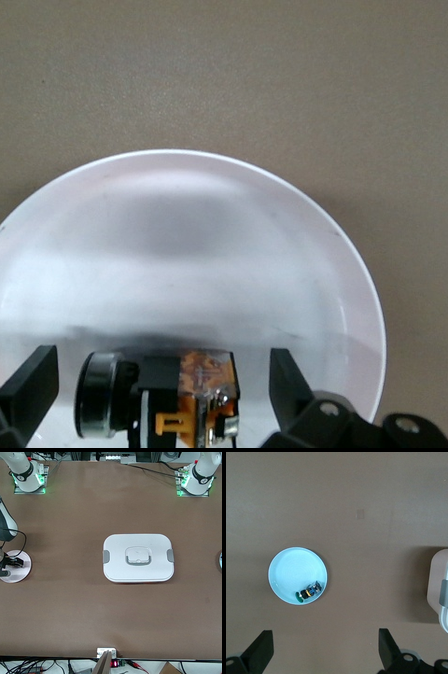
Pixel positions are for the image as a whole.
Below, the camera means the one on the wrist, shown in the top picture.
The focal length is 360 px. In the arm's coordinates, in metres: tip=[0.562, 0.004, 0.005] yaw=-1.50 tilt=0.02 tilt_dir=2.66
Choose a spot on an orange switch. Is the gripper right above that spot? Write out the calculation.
Orange switch: at (186, 423)
Going straight down, the gripper lands at: (166, 357)
Error right in the picture ~ 0.009 m
Error up in the picture ~ -0.009 m
Picture right, in the arm's axes = (cos(yaw), sin(yaw)) = (cos(-1.50), sin(-1.50)) = (0.071, -0.997)
Picture up, in the arm's axes = (-sin(yaw), cos(yaw)) = (0.997, 0.071)
Move = error right * picture right + error up * picture up = 0.009 * (0.071, -0.997) + (-0.009) * (0.997, 0.071) = (-0.008, -0.010) m
Target = tip + move = (0.562, 0.004) + (-0.008, -0.010) = (0.554, -0.006) m
Distance to move = sqrt((-0.008)**2 + (-0.010)**2) = 0.013 m
Lined up (within 0.02 m)? 0.013 < 0.02, so yes
